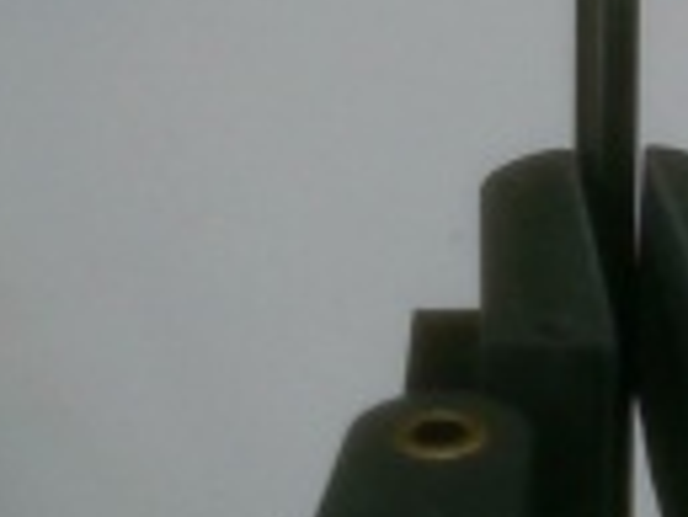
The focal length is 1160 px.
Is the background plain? Yes, the background is a plain pale grey surface.
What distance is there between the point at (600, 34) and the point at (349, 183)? About 267 millimeters.
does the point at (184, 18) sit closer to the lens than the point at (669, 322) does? no
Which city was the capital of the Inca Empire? Cusco, in present-day Peru, was the capital of the Inca Empire.
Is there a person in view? No, nobody is visible.
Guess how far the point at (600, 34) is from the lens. That's 86 millimeters.
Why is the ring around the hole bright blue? The ring around the hole isn't blue; it's a brassy gold colour.
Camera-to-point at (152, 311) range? 337 millimeters from the camera.
